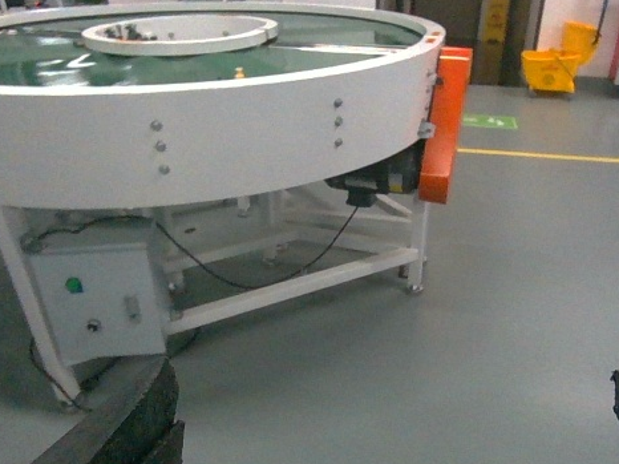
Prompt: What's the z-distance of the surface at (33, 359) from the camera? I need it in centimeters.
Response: 167.5 centimeters

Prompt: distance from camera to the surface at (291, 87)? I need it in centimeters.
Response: 111.9 centimeters

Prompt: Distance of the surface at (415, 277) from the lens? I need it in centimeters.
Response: 185.7 centimeters

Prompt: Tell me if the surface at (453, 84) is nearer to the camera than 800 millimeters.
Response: no

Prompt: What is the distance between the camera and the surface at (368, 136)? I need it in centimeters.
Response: 128.2 centimeters

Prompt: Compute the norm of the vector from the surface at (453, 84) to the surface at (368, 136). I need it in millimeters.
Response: 368 millimeters

